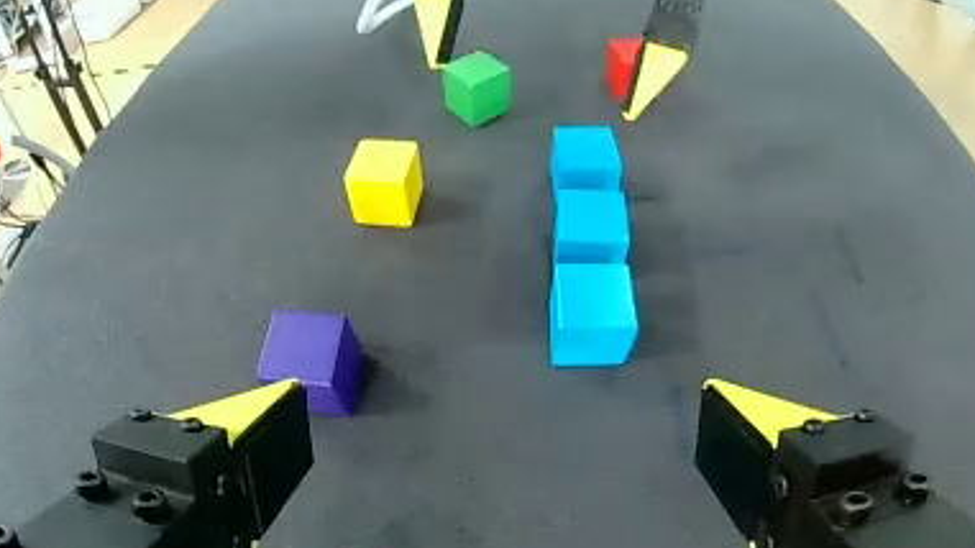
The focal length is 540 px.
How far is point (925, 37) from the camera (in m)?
2.315
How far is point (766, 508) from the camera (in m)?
0.070
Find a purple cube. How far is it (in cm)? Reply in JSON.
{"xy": [310, 346], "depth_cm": 18.0}
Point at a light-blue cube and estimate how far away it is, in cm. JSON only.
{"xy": [589, 313], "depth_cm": 19.5}
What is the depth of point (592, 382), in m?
0.206
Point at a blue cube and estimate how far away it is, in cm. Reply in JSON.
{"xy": [589, 224], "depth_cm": 22.8}
